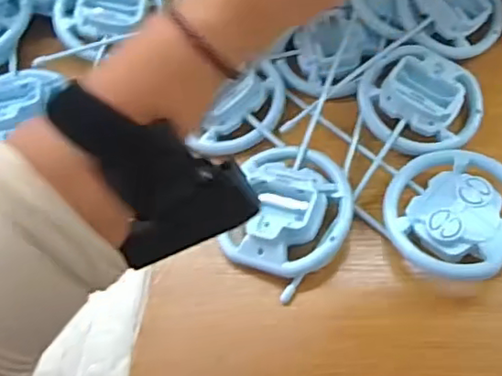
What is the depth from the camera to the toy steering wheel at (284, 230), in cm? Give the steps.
Edge pixels: (330, 159), (244, 268)
True size across the view ≈ 10.6 cm
Size in the image = √((330 - 244)² + (268 - 159)²) = 139 px
Focal length ≈ 590 px
Depth = focal length · true size / size in the image = 590 · 10.6 / 139 = 45.0 cm
